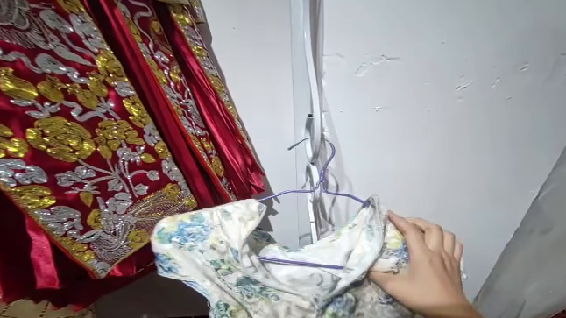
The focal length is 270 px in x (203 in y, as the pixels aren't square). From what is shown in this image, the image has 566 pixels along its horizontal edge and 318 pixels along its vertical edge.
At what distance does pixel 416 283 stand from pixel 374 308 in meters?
0.122

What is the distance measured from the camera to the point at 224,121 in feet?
1.779

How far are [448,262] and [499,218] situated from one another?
378 mm

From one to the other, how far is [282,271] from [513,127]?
0.475m

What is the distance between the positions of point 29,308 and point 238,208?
348 mm

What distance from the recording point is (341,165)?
1.554 feet

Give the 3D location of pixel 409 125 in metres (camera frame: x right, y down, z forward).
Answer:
(0.202, -0.068, 0.453)

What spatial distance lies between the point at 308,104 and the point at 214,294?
38.4cm

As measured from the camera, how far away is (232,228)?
319 mm

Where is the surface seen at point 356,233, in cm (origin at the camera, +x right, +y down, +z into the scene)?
(9.3, 12.3, 32.2)

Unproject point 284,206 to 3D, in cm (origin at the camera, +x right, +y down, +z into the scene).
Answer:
(0.5, 18.4, 79.0)

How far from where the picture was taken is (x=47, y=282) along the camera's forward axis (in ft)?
0.826

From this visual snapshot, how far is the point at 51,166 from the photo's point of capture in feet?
0.824

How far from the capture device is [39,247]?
254 mm

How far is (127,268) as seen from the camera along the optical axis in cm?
31.4

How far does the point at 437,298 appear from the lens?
0.235 metres

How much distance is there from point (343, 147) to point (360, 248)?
229mm

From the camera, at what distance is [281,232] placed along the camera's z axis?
81.4 cm
